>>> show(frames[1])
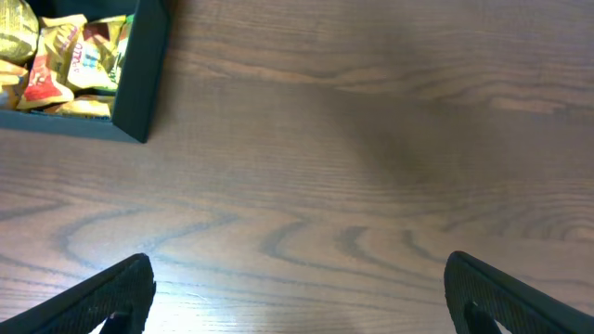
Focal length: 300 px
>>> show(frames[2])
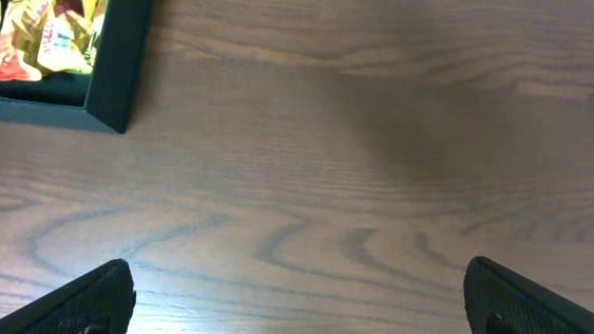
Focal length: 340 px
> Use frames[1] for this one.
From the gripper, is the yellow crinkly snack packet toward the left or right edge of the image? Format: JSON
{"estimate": "left"}
